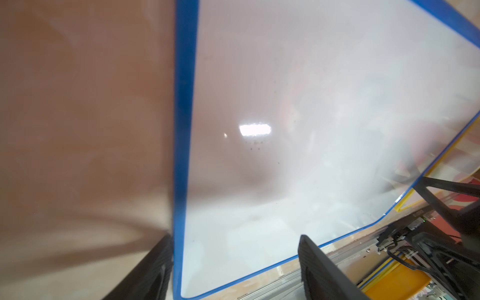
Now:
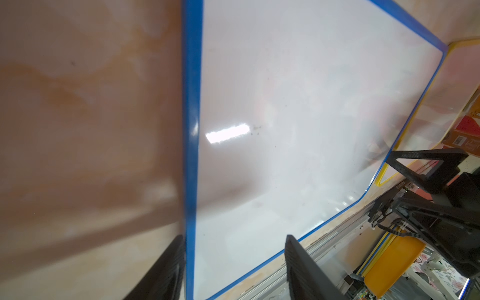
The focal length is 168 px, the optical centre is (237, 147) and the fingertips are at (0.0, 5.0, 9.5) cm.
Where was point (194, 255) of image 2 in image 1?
[183, 253]
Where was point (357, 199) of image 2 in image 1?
[371, 222]
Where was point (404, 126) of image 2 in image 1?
[441, 154]
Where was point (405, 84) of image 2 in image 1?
[457, 110]
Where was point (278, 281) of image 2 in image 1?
[272, 292]
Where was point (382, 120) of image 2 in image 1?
[417, 144]
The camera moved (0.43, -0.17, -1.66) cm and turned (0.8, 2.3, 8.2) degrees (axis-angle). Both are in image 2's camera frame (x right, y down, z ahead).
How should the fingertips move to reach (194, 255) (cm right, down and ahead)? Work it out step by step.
Same point in image 1: (183, 253)
Lens distortion: small, but non-square pixels can throw off triangulation
Depth ≈ 12.9 cm
Right of the camera ≈ -3.3 cm
Down from the camera ≈ 7.8 cm
Offset = (right, down, depth) − fingertips = (-3.3, 7.8, 12.9) − (0.0, 5.0, 9.5) = (-3.3, 2.8, 3.4) cm
Between the fingers? no
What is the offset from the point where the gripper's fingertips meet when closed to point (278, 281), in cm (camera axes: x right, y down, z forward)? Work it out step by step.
Same point in image 1: (272, 292)
Lens distortion: small
Without the rotation = (272, 292) rotated by (-0.8, -2.3, -8.2) degrees = (286, 289)
Disparity in x = 286 − 278 = 8 px, too small to triangulate
Depth ≈ 26.5 cm
Right of the camera ≈ 6.5 cm
Down from the camera ≈ 19.8 cm
Offset = (right, down, depth) − fingertips = (6.5, 19.8, 26.5) − (0.0, 5.0, 9.5) = (6.5, 14.8, 17.0) cm
Between the fingers? no
